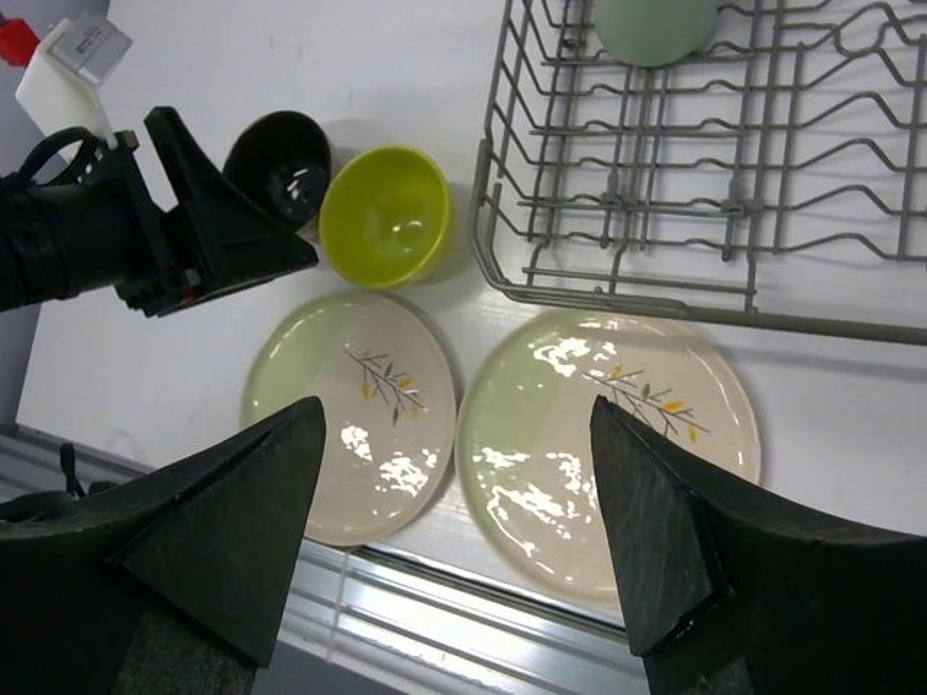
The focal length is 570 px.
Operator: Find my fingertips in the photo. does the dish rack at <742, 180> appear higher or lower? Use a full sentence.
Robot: The dish rack at <742, 180> is higher in the photo.
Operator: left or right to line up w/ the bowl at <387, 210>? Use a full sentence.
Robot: To bring the tool in line with the bowl at <387, 210>, nudge it left.
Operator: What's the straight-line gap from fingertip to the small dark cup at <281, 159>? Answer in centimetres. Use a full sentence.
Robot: The distance separating the small dark cup at <281, 159> from the fingertips is 44.2 cm.
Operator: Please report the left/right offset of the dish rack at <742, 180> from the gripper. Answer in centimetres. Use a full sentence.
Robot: The side-to-side move that centers the gripper on the dish rack at <742, 180> is 19.0 cm right.
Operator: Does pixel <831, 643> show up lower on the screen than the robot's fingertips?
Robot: Yes.
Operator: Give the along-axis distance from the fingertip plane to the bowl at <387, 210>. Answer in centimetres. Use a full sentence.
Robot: Ignoring sideways offset, the bowl at <387, 210> is ahead of the fingertips along the approach axis by 30.8 cm.
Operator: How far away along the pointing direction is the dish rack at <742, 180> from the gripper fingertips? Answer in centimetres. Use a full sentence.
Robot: The forward distance from the fingertips along the approach axis to the dish rack at <742, 180> is 26.1 cm.
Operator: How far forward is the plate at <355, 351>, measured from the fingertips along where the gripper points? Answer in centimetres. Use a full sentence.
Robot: Looking down the gripper's axis, the fingertips are behind the plate at <355, 351> by 22.6 cm.
